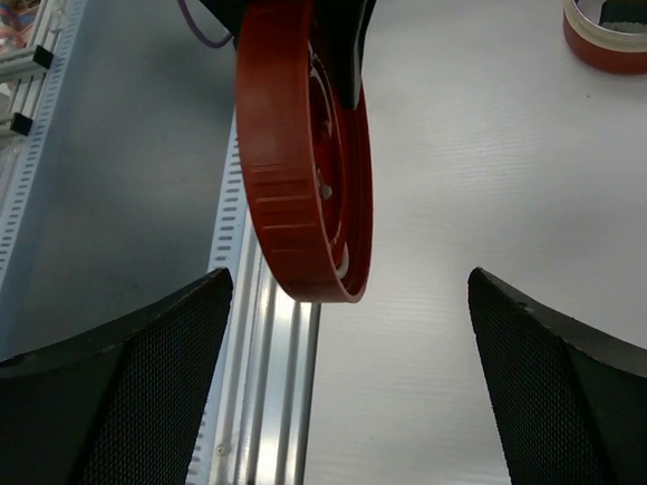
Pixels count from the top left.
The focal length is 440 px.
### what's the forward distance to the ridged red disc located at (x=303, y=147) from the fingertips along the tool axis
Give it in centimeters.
Around 0.5 cm

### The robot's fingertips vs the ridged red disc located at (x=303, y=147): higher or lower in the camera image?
Lower

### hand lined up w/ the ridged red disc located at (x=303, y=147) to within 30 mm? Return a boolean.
False

